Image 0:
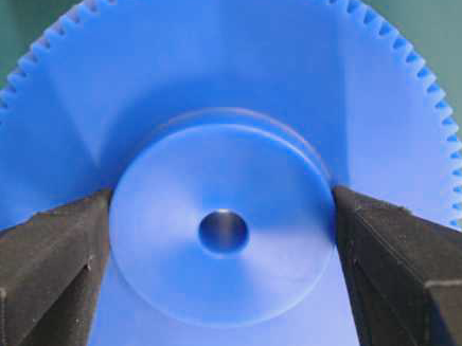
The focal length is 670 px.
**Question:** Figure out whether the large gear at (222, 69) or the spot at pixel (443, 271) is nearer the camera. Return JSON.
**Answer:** {"result": "spot at pixel (443, 271)"}

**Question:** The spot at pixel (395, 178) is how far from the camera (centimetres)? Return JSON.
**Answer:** {"result_cm": 15.9}

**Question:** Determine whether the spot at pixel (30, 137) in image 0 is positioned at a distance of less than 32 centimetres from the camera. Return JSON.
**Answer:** {"result": true}

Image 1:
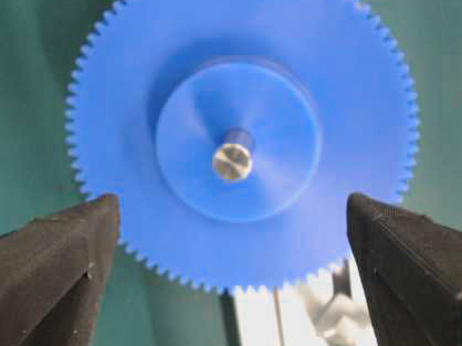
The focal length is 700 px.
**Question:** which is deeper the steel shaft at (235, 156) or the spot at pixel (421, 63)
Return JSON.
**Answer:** {"result": "spot at pixel (421, 63)"}

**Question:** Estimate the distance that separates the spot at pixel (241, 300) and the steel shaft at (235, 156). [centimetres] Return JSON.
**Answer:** {"result_cm": 10.0}

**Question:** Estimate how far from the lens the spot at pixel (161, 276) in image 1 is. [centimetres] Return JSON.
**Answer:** {"result_cm": 32.7}

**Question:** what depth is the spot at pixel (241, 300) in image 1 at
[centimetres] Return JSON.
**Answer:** {"result_cm": 29.8}

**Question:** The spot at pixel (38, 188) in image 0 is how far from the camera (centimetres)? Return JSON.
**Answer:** {"result_cm": 16.4}

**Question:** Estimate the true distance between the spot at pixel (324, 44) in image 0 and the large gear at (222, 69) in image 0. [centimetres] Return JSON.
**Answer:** {"result_cm": 2.3}

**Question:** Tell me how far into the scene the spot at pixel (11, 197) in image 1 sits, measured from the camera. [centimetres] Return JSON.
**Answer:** {"result_cm": 32.2}

